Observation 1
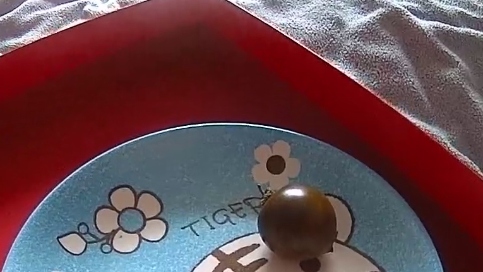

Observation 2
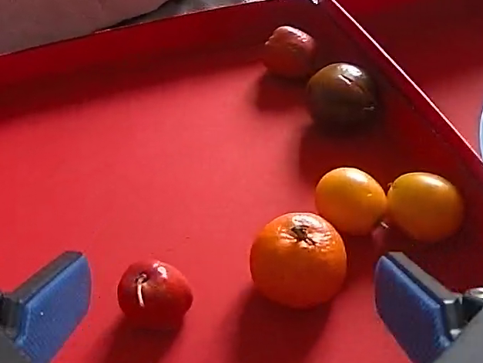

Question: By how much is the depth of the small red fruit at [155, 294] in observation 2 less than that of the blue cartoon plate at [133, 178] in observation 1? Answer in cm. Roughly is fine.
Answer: 4 cm

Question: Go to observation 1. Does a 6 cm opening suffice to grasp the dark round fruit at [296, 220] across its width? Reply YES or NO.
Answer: YES

